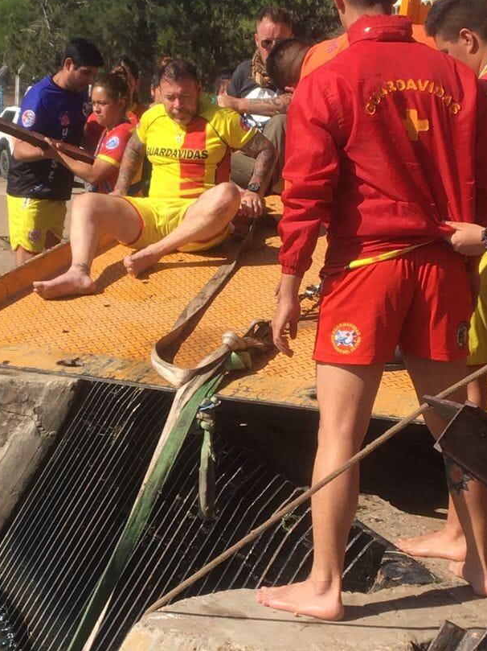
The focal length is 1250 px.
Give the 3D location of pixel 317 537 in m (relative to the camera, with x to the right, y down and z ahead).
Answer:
(0.20, 0.57, 3.40)

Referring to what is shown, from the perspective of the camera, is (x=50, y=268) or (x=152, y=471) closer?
(x=152, y=471)

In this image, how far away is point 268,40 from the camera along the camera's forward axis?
286 inches

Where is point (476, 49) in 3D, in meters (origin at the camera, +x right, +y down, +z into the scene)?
(0.81, -0.96, 4.46)

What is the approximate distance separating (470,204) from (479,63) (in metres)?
1.12

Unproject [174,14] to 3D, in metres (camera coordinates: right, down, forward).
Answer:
(-2.00, -8.99, 36.65)

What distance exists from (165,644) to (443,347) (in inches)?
44.0

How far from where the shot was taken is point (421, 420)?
15.8 ft

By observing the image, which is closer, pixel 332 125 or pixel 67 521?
pixel 332 125

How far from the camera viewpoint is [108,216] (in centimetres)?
648

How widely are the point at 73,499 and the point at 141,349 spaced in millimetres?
789

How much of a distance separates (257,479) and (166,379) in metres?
0.61

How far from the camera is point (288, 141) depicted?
136 inches

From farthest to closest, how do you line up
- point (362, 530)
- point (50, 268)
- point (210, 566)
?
point (50, 268) → point (362, 530) → point (210, 566)

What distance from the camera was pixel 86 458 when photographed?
5.94m

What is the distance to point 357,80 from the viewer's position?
3.41 meters

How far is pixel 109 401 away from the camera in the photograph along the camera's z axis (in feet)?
19.7

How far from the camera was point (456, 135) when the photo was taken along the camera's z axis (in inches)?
139

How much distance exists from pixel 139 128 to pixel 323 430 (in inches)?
149

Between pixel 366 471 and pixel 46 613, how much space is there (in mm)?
1594

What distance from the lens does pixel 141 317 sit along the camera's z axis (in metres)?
6.10

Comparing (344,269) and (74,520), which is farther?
(74,520)

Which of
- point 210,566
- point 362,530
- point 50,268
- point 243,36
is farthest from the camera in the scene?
point 243,36
